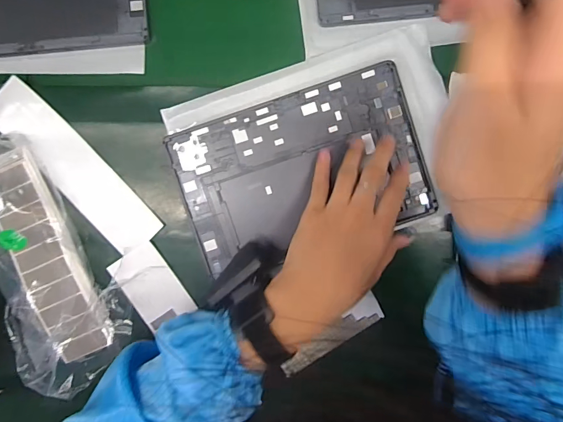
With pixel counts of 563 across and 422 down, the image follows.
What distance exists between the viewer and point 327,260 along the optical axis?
12.76 inches

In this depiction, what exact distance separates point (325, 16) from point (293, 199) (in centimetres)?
19.9

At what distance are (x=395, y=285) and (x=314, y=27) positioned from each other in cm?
29.0

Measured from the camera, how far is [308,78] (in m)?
0.387

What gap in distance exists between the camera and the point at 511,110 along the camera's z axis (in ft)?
0.565

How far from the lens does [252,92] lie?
0.384 metres

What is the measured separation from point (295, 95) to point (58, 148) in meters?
0.258

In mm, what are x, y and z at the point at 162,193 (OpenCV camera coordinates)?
(-128, -19, 390)

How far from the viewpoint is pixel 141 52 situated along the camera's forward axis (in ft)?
1.264

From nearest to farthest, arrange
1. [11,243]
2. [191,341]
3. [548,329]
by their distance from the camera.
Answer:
[548,329]
[191,341]
[11,243]

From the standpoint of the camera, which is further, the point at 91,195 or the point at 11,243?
the point at 91,195

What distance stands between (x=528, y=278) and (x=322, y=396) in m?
0.256

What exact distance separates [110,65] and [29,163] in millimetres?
136

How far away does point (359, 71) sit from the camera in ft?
1.277

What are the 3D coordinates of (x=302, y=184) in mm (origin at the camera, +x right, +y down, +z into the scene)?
(22, -29, 396)

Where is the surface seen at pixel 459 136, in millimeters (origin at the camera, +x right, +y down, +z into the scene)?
(89, -38, 189)

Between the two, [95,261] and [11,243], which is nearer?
[11,243]

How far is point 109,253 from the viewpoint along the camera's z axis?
15.41 inches

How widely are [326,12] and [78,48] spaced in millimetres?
271

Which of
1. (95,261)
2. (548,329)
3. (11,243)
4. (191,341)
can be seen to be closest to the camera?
(548,329)

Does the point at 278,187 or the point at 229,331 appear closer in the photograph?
the point at 229,331

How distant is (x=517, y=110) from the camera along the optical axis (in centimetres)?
17.1

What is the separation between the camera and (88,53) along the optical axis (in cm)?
38.2
